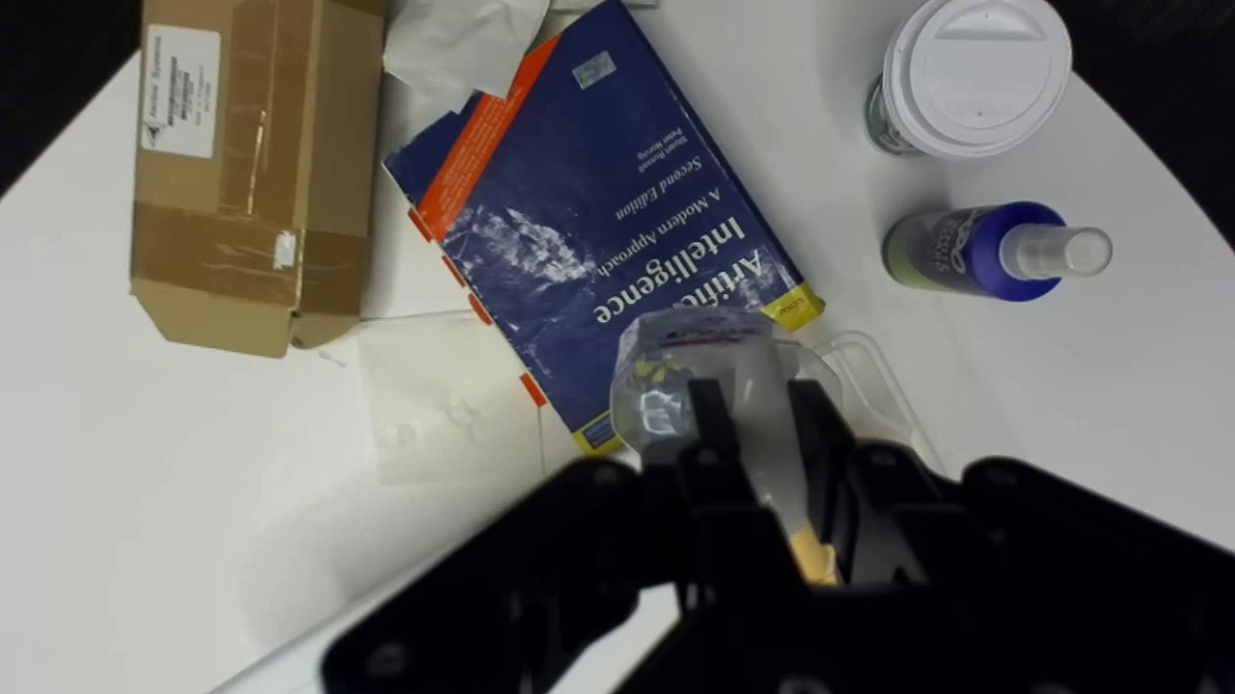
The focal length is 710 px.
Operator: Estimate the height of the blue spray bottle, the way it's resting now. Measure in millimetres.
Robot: about 191 millimetres
